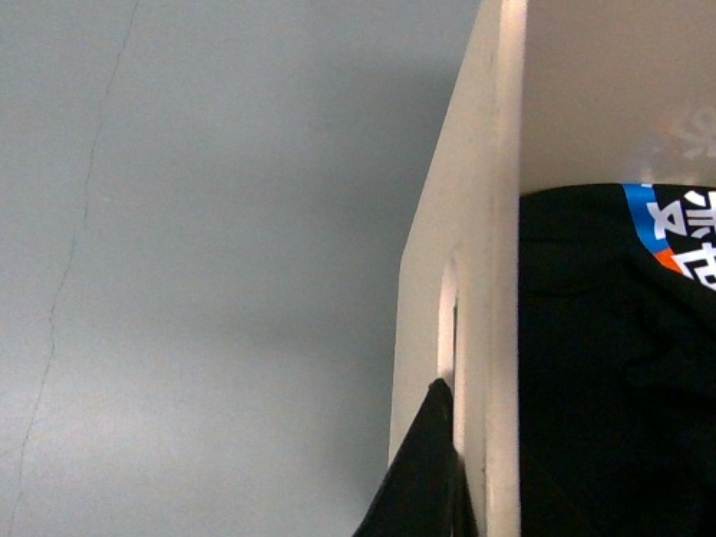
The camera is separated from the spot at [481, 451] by 6.6 cm.
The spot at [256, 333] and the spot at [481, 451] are 26.4 cm apart.
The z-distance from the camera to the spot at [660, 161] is 25.2 cm.
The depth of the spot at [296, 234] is 33.3 cm.
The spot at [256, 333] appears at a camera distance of 32.0 cm.
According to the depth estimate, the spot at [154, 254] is 32.9 cm from the camera.
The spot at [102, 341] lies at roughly 31.8 cm from the camera.
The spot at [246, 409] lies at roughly 31.0 cm from the camera.
